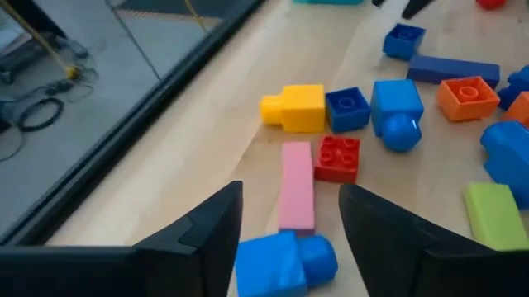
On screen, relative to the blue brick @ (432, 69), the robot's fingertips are lower.
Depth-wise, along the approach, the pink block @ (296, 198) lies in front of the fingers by 7 cm.
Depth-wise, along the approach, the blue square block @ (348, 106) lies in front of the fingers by 14 cm.
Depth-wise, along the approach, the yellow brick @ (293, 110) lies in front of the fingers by 13 cm.
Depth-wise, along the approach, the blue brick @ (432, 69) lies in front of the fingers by 17 cm.
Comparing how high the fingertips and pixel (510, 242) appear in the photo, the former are higher.
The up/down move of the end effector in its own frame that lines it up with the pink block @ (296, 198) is 4 cm down.
